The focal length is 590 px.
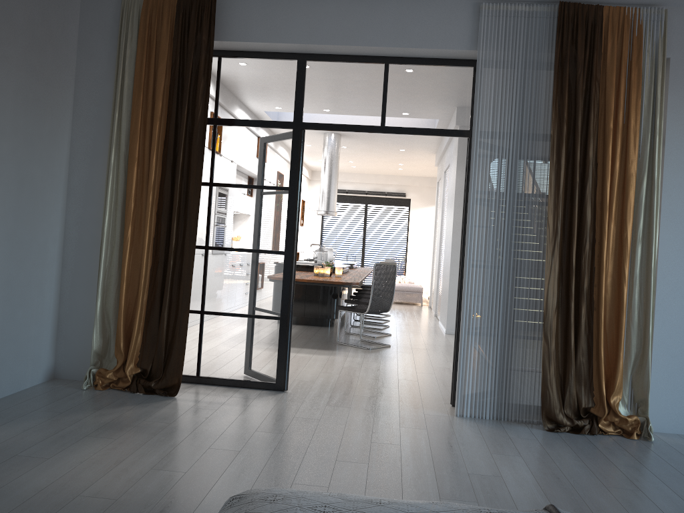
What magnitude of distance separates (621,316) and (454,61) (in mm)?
2266

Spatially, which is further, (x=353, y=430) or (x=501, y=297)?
(x=501, y=297)

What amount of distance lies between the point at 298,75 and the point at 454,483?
126 inches

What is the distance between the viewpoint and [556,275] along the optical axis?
4.15 metres

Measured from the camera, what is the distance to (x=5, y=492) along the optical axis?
2609 millimetres

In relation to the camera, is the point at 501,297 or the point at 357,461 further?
the point at 501,297

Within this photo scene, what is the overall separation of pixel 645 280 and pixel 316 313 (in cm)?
502

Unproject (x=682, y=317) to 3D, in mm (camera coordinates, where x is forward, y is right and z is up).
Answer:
(4251, 2443, -550)

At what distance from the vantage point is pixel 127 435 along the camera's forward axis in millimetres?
3442

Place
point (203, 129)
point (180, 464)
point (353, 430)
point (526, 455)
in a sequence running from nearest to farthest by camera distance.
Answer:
point (180, 464) → point (526, 455) → point (353, 430) → point (203, 129)

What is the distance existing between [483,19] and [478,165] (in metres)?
1.09

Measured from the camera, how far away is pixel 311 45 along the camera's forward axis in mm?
4543

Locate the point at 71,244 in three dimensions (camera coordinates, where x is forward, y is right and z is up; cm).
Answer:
(466, -213, -3)

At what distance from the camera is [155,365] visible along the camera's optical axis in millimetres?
4410

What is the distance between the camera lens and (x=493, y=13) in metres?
4.36

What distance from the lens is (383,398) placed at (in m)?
4.70

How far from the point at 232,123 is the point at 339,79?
93cm

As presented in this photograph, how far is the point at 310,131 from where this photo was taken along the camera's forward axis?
1134 cm

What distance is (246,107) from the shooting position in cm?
478

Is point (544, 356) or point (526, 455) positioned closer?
point (526, 455)

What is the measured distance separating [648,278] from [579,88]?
143 centimetres

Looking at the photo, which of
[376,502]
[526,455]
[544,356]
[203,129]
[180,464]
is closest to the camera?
[376,502]

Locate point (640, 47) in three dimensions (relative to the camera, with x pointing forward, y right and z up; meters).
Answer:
(4.24, 2.14, 1.38)
